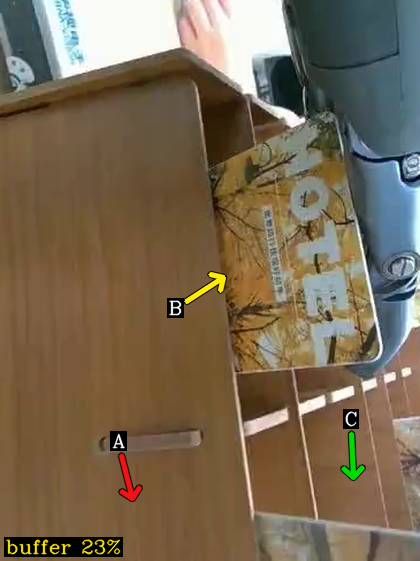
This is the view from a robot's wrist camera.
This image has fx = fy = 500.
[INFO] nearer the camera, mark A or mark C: Mark A.
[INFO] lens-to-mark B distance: 128 mm.
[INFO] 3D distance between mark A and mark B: 57 mm.
